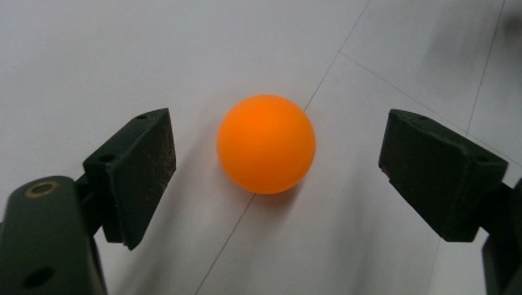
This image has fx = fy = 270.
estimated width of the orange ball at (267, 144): 3.7 cm.
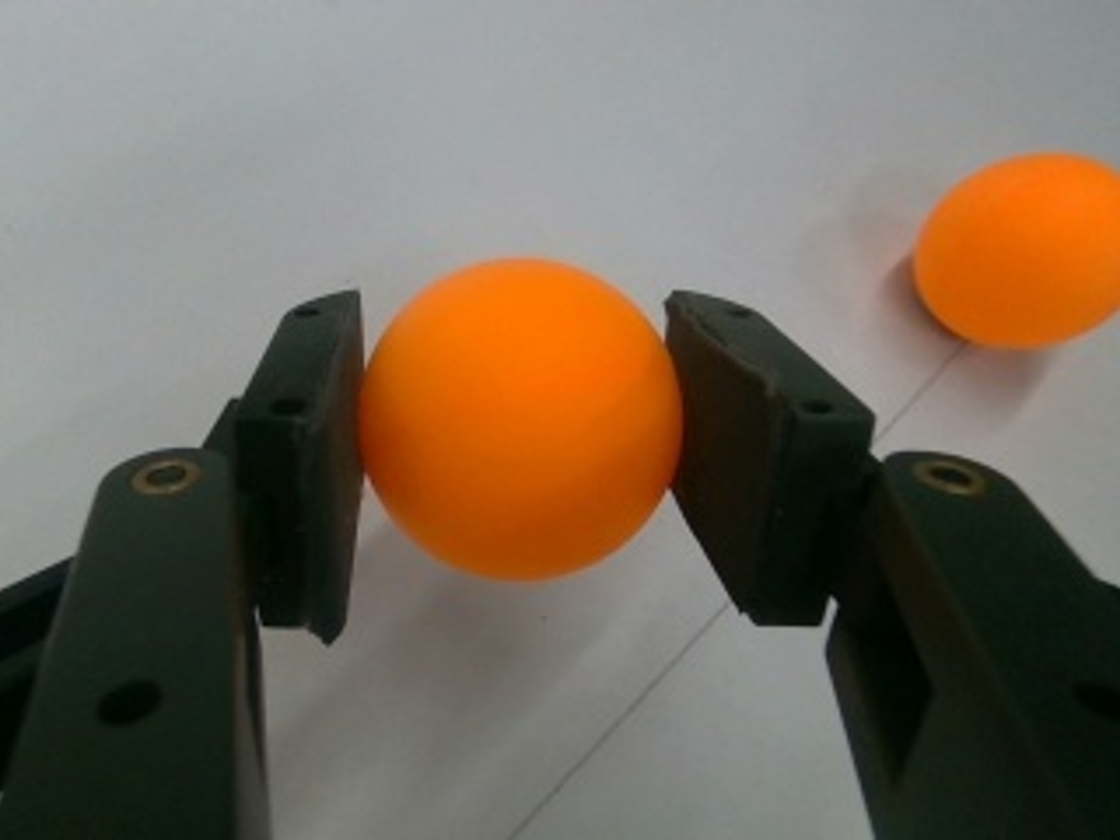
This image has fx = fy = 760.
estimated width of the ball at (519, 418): 4.0 cm.
